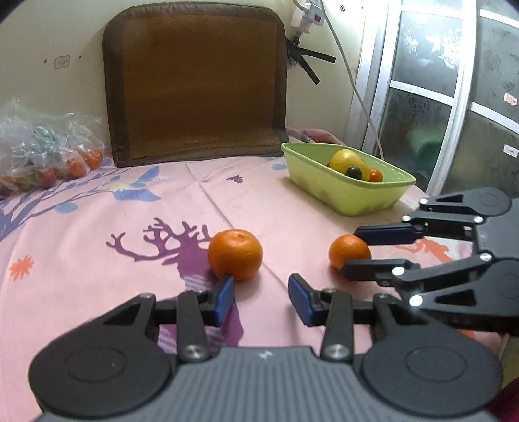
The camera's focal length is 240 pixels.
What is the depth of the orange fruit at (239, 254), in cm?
16.3
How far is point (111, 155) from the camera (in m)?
0.37
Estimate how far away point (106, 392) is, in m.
0.04
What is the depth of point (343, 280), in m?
0.19
